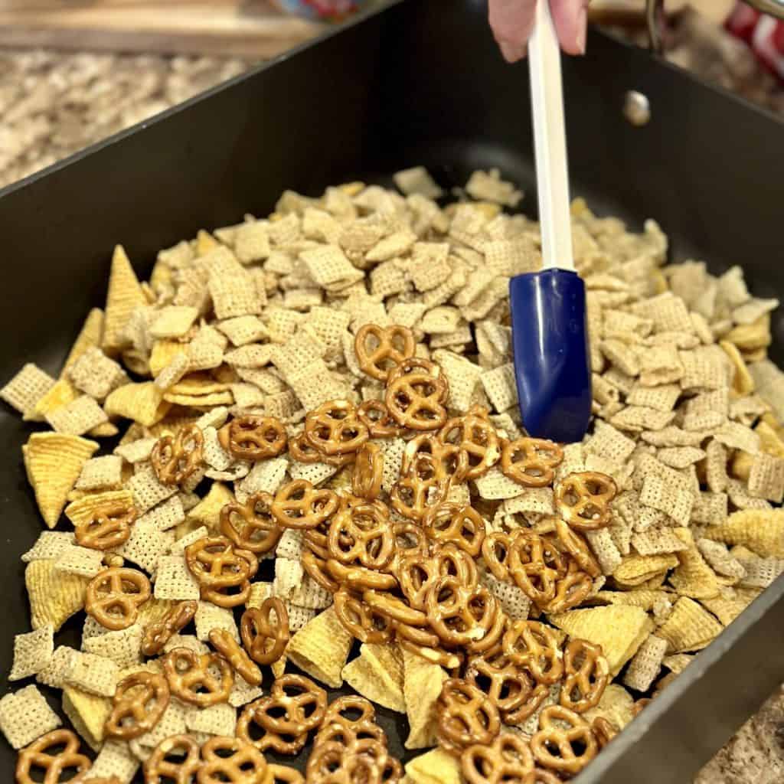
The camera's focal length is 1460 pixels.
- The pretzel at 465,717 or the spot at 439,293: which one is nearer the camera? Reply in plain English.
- Between the pretzel at 465,717 and the spot at 439,293, the one that comes first in depth is the pretzel at 465,717.
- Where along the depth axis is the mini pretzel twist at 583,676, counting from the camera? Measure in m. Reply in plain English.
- The mini pretzel twist at 583,676 is at a depth of 0.764 m.
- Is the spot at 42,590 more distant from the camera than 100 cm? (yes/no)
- No
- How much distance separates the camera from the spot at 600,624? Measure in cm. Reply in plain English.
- In camera coordinates, the spot at 600,624 has a depth of 78.4 cm.
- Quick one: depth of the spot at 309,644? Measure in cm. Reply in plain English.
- Looking through the camera, the spot at 309,644 is about 78.0 cm away.
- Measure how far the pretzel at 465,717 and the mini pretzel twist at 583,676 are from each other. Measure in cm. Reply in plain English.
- Measured point to point, the pretzel at 465,717 and the mini pretzel twist at 583,676 are 7.0 cm apart.
